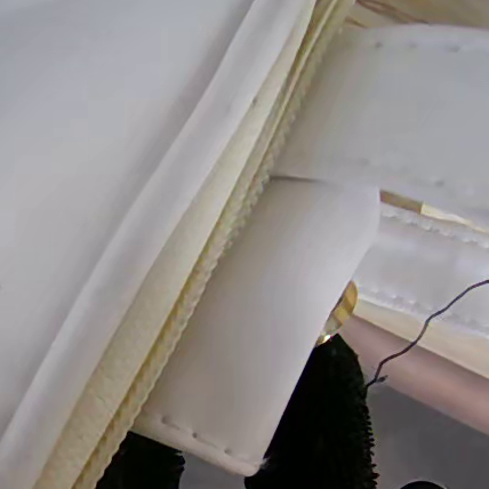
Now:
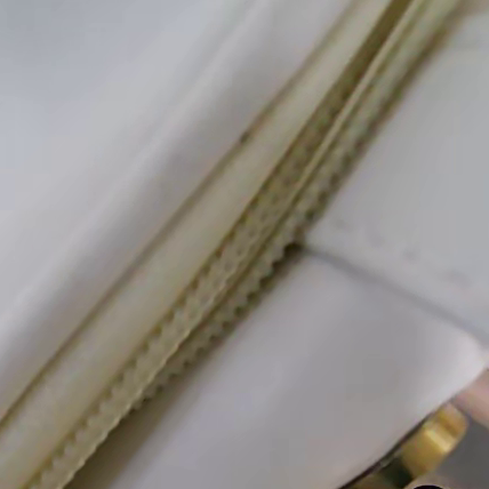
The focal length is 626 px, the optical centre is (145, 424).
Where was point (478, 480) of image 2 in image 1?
out of view
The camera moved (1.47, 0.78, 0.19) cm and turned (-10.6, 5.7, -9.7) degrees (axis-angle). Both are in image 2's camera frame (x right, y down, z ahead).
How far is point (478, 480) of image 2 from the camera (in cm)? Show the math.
In image 1: out of view, so can't triangulate
Depth by eye ≈ 44.4 cm
